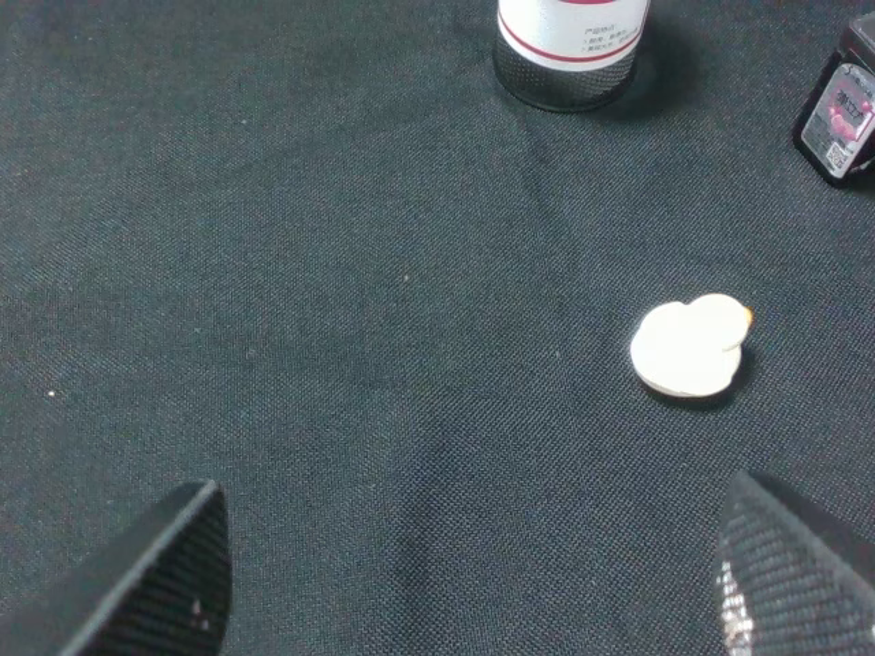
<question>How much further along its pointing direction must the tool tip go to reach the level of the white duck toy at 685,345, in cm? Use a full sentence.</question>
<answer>The fingertips would draw level with the white duck toy at 685,345 after a forward move of 22.3 centimeters.</answer>
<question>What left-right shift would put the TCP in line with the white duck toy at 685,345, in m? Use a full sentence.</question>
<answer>The side-to-side move that centers the gripper on the white duck toy at 685,345 is 0.101 meters to the right.</answer>
